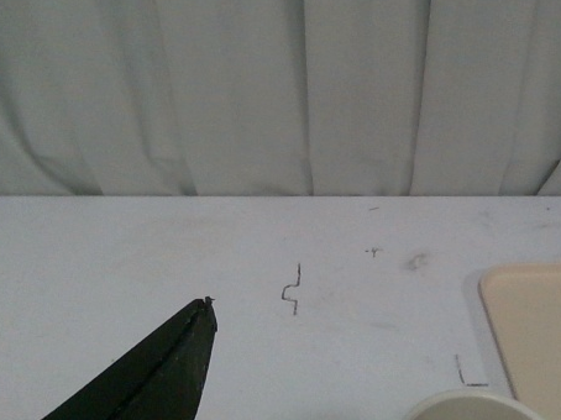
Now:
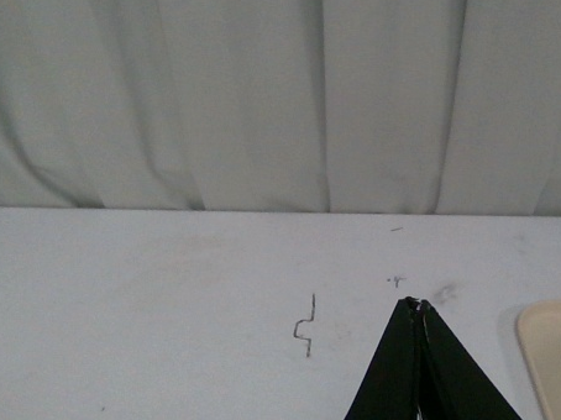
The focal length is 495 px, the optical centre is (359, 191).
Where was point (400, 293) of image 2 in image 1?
[377, 262]
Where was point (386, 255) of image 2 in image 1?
[364, 230]
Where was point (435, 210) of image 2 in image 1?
[409, 191]
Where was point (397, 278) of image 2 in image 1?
[374, 249]
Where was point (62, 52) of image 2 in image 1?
[67, 48]
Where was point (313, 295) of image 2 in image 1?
[298, 265]
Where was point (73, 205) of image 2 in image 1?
[73, 193]
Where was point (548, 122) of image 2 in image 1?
[506, 108]
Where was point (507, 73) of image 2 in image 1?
[468, 64]
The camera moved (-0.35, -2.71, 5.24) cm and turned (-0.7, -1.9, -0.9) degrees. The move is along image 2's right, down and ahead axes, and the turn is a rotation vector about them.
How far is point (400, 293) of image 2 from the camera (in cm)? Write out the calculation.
Match in image 1: (377, 262)
Lens distortion: small
With the camera's turn undone = (377, 262) rotated by (0.7, 1.9, 0.9) degrees = (392, 256)
Disparity in y = 256 - 293 = -37 px
Pixels from centre = 256 - 191 = 65 px
Depth = (focal length * move down - pixels from centre * move ahead) / disparity = (495 * (-2.71) - 65 * 5.24) / (-37) = (-1341.45 - 340.6) / (-37) = -1682.05 / (-37) = 45.5 cm
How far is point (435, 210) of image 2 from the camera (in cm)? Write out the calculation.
Match in image 1: (409, 191)
Lens distortion: small
With the camera's turn undone = (409, 191) rotated by (0.7, 1.9, 0.9) degrees = (426, 186)
Disparity in y = 186 - 210 = -24 px
Pixels from centre = 186 - 191 = -5 px
Depth = (focal length * move down - pixels from centre * move ahead) / disparity = (495 * (-2.71) - (-5) * 5.24) / (-24) = (-1341.45 - (-26.2)) / (-24) = -1315.25 / (-24) = 54.8 cm
